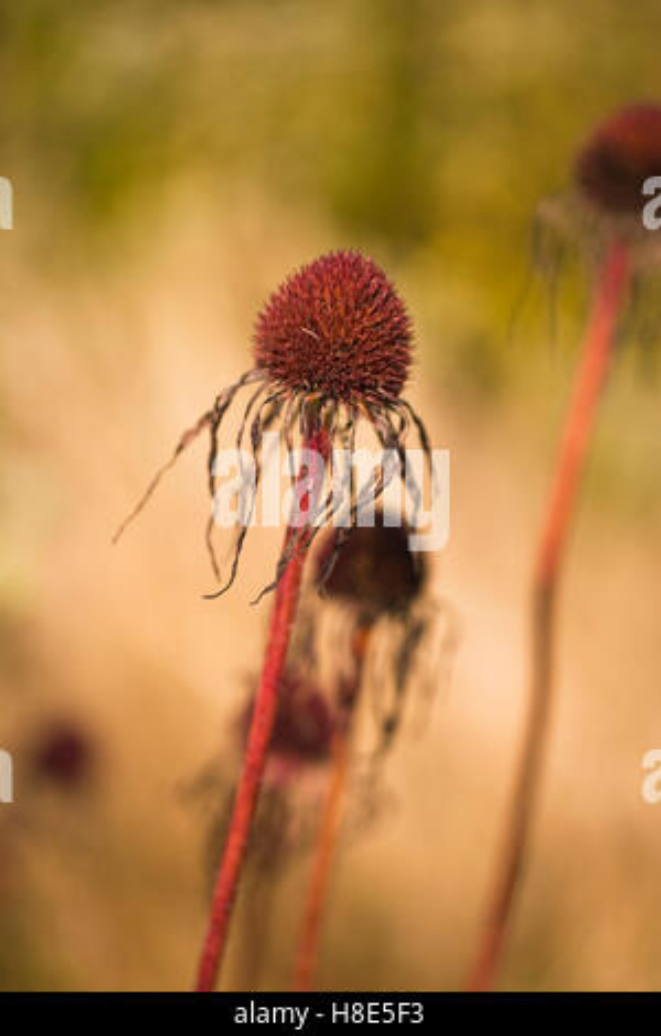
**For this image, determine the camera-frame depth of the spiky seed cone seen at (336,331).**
Judging by eye, the spiky seed cone seen at (336,331) is 25.1 cm from the camera.

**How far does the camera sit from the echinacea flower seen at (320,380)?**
The estimated depth of the echinacea flower seen at (320,380) from the camera is 25.2 cm.

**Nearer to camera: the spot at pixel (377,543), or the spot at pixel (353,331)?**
Comparing the spot at pixel (377,543) and the spot at pixel (353,331), the smaller distance from the camera belongs to the spot at pixel (353,331).

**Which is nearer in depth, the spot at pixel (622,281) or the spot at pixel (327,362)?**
Comparing the spot at pixel (622,281) with the spot at pixel (327,362), the nearer to the camera is the spot at pixel (327,362).

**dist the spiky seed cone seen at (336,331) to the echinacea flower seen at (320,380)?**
The direct distance between the spiky seed cone seen at (336,331) and the echinacea flower seen at (320,380) works out to 0.9 cm.

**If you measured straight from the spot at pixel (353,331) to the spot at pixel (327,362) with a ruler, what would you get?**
The distance separating the spot at pixel (353,331) and the spot at pixel (327,362) is roughly 0.7 cm.

